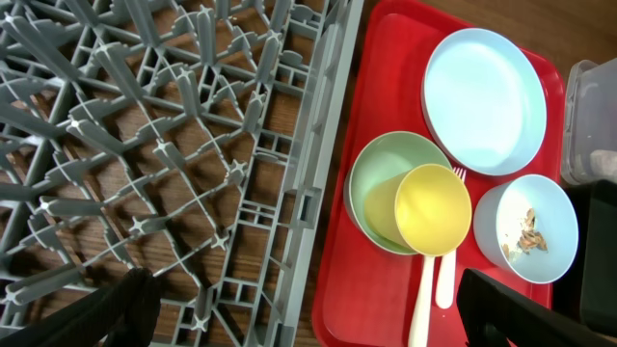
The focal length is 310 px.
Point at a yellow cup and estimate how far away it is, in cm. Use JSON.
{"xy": [416, 203], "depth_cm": 32.2}
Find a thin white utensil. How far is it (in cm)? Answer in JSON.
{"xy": [444, 292], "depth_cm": 34.5}
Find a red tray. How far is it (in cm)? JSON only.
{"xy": [369, 278], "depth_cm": 33.2}
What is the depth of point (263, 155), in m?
0.304
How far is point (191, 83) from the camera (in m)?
0.218
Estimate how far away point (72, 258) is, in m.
0.258
